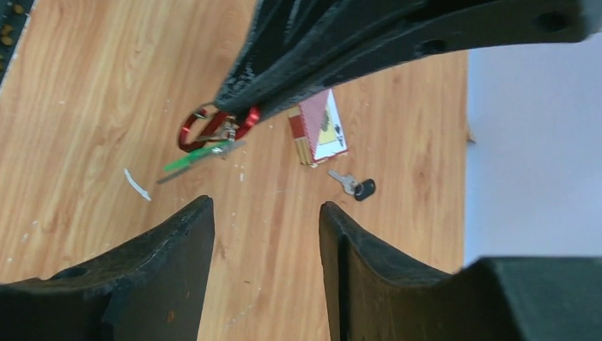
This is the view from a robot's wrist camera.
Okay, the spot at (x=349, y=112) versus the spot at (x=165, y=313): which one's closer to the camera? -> That would be the spot at (x=165, y=313).
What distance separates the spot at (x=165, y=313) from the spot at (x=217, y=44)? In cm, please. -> Straight line: 33.3 centimetres.
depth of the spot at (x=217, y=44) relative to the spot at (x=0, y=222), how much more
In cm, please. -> The gap is 13.3 centimetres.
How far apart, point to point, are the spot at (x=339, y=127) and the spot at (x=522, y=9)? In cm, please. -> Just about 35.7 centimetres.
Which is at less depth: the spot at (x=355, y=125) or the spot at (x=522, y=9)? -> The spot at (x=522, y=9) is closest.
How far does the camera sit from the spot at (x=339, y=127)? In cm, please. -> The spot at (x=339, y=127) sits about 45.7 centimetres away.
